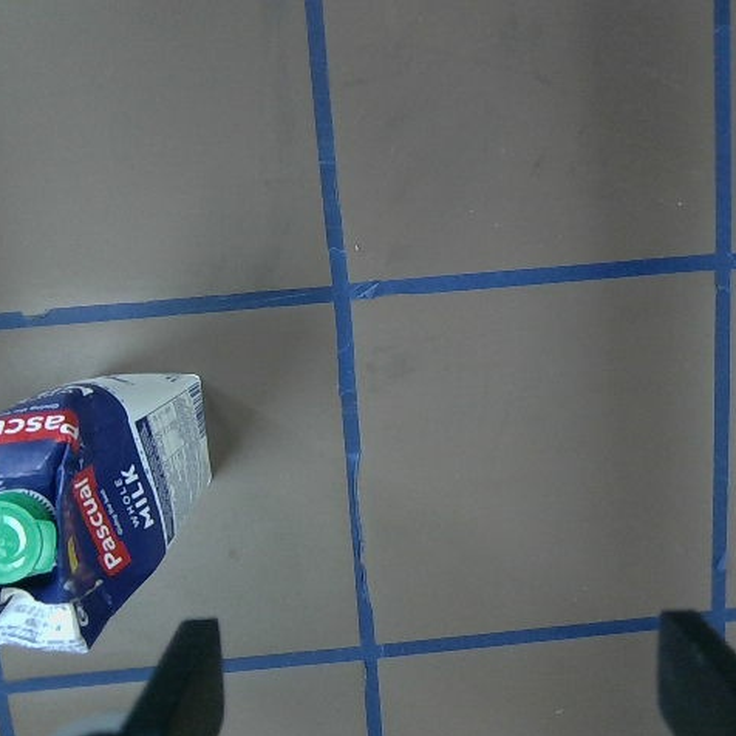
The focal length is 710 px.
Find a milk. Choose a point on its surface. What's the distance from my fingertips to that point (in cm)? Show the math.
Where the fingertips would meet: pixel (436, 635), depth ≈ 16.0 cm
Milk: pixel (70, 520), depth ≈ 26.9 cm
Forward = object depth − fingertip depth = 26.9 − 16.0 = 10.9 cm
Right of the fingertips ≈ -13.0 cm
Down from the fingertips ≈ -0.2 cm
Total distance = √(forward² + right² + down²) = √(10.9² + (-13.0)² + (-0.2)²) = 17.0 cm
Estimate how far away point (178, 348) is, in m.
0.434
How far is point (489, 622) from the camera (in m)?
0.477
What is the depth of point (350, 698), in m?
0.481
